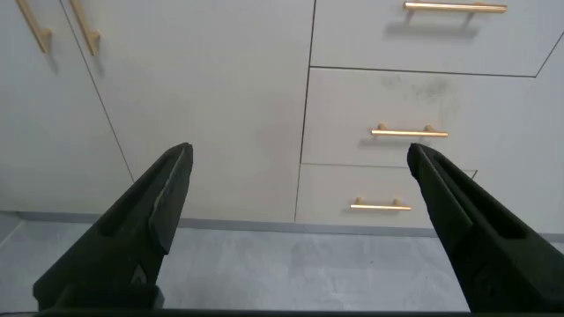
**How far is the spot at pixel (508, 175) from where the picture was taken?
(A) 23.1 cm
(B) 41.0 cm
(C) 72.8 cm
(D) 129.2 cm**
C

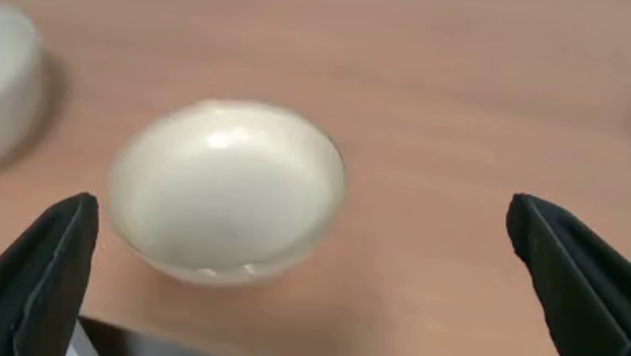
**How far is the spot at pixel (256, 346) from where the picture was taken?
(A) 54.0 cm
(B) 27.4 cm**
B

